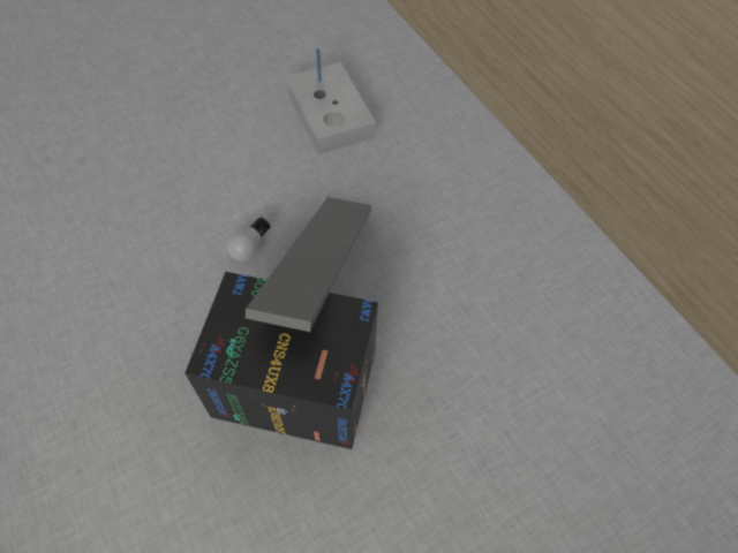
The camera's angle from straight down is 31°.
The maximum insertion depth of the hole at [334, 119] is 0.3 in.
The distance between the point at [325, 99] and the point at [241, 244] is 8.7 in.
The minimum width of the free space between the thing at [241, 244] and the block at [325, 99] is 4.7 in.
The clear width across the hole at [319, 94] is 0.6 in.
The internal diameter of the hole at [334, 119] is 1.0 in.
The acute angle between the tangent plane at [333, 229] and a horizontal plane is 32°.
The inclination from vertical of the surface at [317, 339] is 90°.
